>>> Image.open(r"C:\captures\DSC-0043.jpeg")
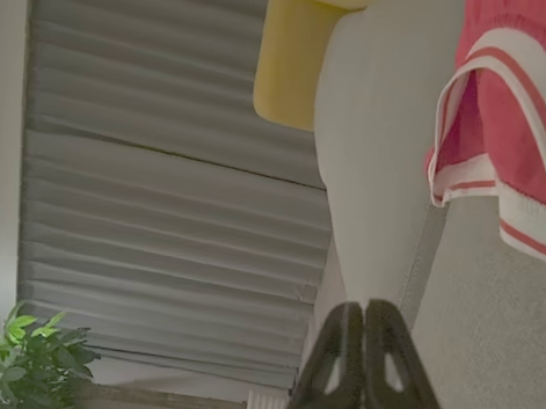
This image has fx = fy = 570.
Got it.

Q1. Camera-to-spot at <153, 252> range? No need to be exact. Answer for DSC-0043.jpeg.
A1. 4.2 meters

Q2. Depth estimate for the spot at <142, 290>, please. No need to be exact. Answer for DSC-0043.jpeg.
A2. 4.3 meters

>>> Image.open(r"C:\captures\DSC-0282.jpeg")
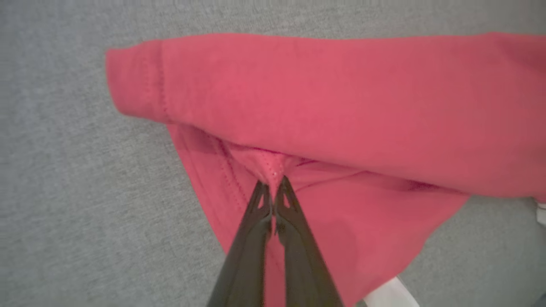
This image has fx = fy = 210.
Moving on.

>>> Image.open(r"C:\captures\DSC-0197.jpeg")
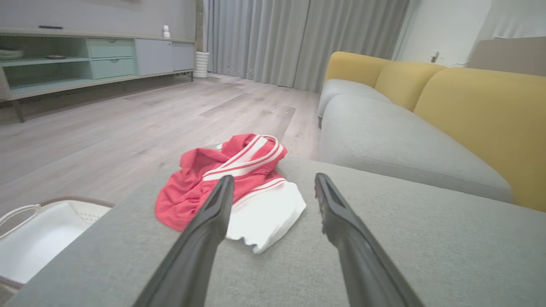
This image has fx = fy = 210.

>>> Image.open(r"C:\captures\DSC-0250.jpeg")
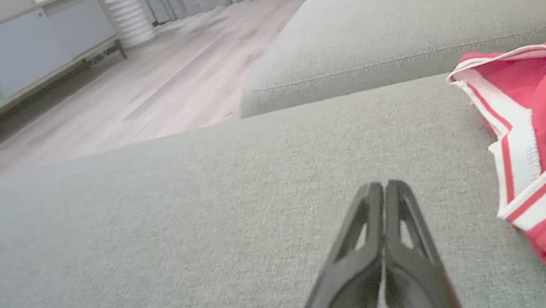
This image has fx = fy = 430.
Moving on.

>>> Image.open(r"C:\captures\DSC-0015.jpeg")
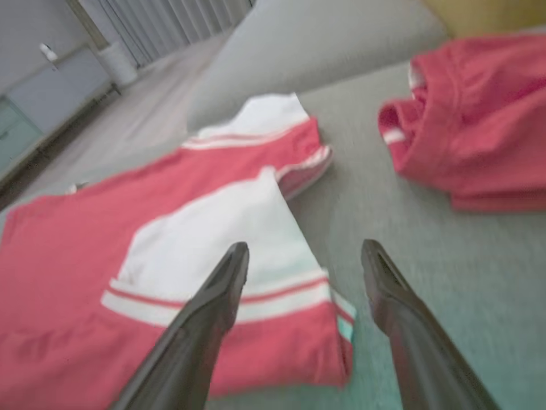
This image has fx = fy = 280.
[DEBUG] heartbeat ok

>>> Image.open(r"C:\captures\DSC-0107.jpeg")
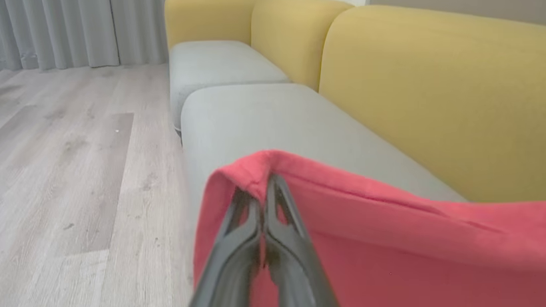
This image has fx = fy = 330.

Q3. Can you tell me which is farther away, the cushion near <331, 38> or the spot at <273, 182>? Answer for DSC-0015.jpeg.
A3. The cushion near <331, 38>

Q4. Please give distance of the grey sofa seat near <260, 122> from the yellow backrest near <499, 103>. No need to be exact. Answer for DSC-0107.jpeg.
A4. 0.6 meters

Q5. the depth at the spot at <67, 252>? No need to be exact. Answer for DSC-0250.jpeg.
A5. 0.4 meters

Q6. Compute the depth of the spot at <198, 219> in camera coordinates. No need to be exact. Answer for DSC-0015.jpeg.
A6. 0.2 meters

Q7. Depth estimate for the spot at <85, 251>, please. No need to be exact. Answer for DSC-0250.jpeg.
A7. 0.4 meters

